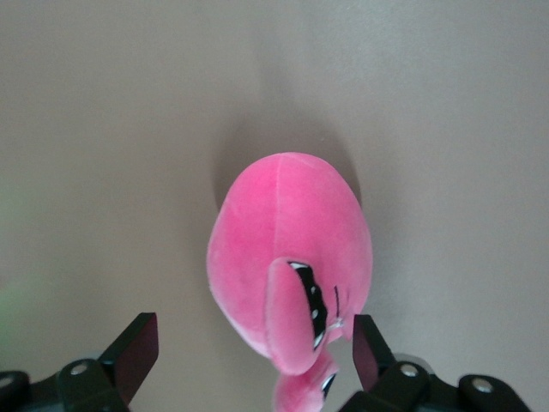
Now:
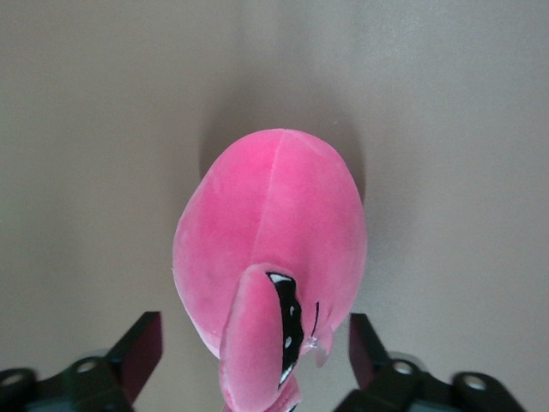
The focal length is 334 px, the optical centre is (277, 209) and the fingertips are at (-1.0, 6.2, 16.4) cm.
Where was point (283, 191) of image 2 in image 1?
[289, 202]
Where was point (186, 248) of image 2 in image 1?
[219, 264]
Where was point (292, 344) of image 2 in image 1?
[319, 316]
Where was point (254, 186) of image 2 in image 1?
[265, 203]
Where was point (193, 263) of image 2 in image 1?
[227, 274]
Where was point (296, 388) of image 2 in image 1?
[331, 360]
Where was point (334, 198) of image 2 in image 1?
[332, 200]
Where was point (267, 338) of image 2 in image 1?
[296, 307]
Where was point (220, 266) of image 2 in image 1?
[250, 270]
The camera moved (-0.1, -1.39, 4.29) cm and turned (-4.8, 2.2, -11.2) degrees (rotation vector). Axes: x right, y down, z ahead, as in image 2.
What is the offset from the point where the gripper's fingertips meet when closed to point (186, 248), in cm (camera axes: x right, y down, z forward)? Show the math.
Same point in image 1: (219, 264)
Lens distortion: small
Corrected for the turn = (219, 264) rotated by (4.8, -2.2, 11.2) degrees = (199, 223)
Disparity in y = 223 - 248 = -25 px
Pixels from centre = 223 - 209 = 14 px
Depth = (focal length × move down - pixels from centre × move ahead) / disparity = (334 × (-1.39) - 14 × 4.29) / (-25) = (-464.26 - 60.06) / (-25) = -524.32 / (-25) = 21.0 cm
Right of the camera = (x - centre x) × depth / focal length = (186 - 277) × 21.0 / 334 = -5.7 cm
Down from the camera = (y - centre y) × depth / focal length = (248 - 209) × 21.0 / 334 = 2.5 cm
From the fingertips = (right, down, depth) - fingertips = (-5.7, 2.5, 21.0) - (-1.0, 6.2, 16.4) = (-4.7, -3.7, 4.6) cm
If I closed now, would that point be between the fingertips? no
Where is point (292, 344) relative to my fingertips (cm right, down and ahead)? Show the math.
Same point in image 1: (319, 316)
Lens distortion: small
Corrected for the turn = (319, 316) rotated by (4.8, -2.2, 11.2) degrees = (287, 290)
Disparity in y = 290 - 344 = -54 px
Pixels from centre = 290 - 209 = 81 px
Depth = (focal length × move down - pixels from centre × move ahead) / disparity = (334 × (-1.39) - 81 × 4.29) / (-54) = (-464.26 - 347.49) / (-54) = -811.75 / (-54) = 15.0 cm
Right of the camera = (x - centre x) × depth / focal length = (292 - 277) × 15.0 / 334 = 0.7 cm
Down from the camera = (y - centre y) × depth / focal length = (344 - 209) × 15.0 / 334 = 6.1 cm
From the fingertips = (right, down, depth) - fingertips = (0.7, 6.1, 15.0) - (-1.0, 6.2, 16.4) = (1.7, -0.1, -1.4) cm
If I closed now, would that point be between the fingertips? yes
